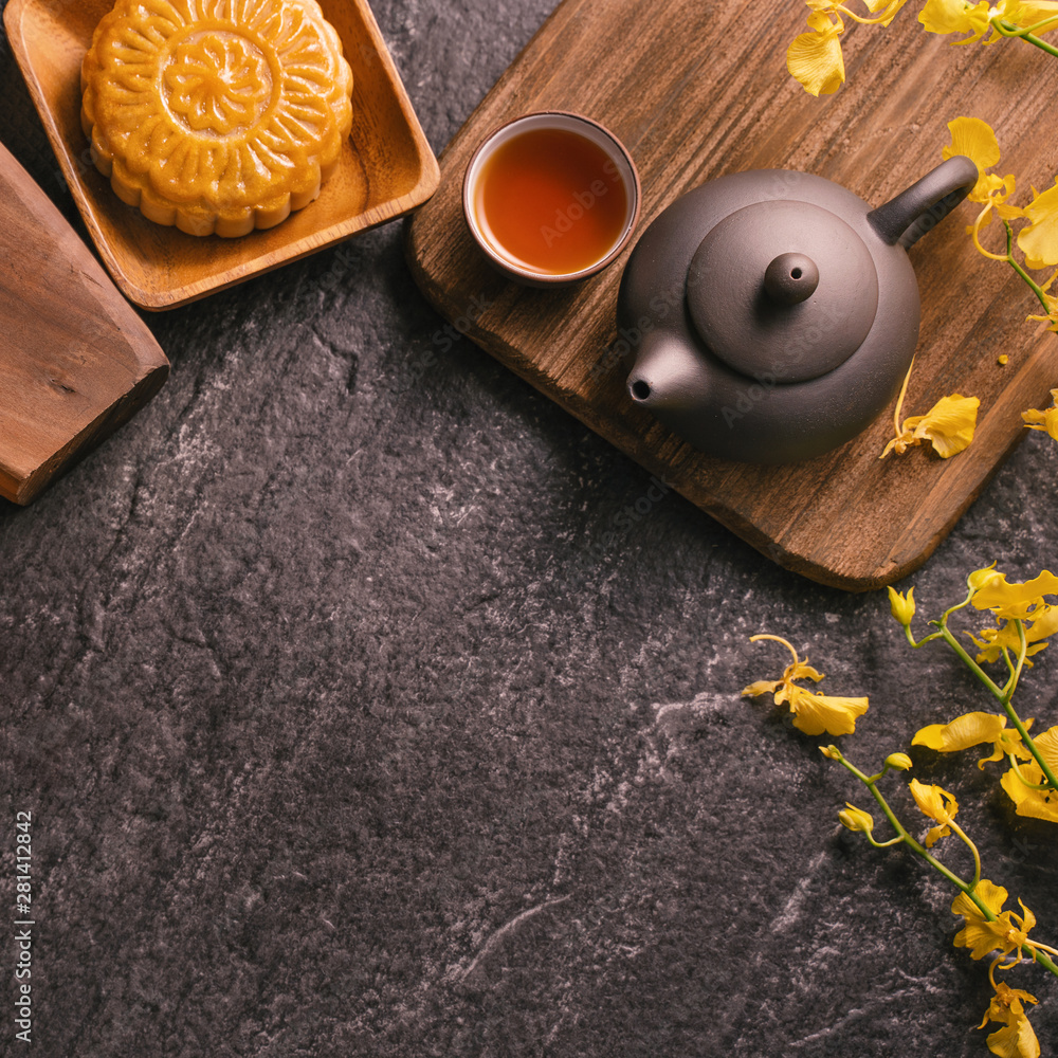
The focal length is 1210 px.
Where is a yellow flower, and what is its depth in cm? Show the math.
Pixel: (987, 182)
Endpoints: (967, 117), (1005, 259)
Apparent size = √((1005 - 967)² + (259 - 117)²) = 147 px
Physical size ≈ 5.1 cm
Depth = focal length · physical size / apparent size = 1210 · 5.1 / 147 = 42.0 cm
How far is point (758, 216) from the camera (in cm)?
39.8
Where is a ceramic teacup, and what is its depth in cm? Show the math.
Pixel: (551, 198)
Endpoints: (467, 219), (638, 177)
Apparent size = √((638 - 467)² + (219 - 177)²) = 176 px
Physical size ≈ 6.6 cm
Depth = focal length · physical size / apparent size = 1210 · 6.6 / 176 = 45.4 cm
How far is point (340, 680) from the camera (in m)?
0.475
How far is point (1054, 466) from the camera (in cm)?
47.7
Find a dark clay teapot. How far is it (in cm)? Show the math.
Pixel: (777, 308)
Endpoints: (637, 403), (977, 175)
Apparent size = √((977 - 637)² + (403 - 175)²) = 409 px
Physical size ≈ 13.6 cm
Depth = focal length · physical size / apparent size = 1210 · 13.6 / 409 = 40.2 cm
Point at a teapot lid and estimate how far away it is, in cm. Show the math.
Pixel: (782, 290)
Endpoints: (687, 281), (877, 301)
Apparent size = √((877 - 687)² + (301 - 281)²) = 191 px
Physical size ≈ 6.2 cm
Depth = focal length · physical size / apparent size = 1210 · 6.2 / 191 = 39.3 cm
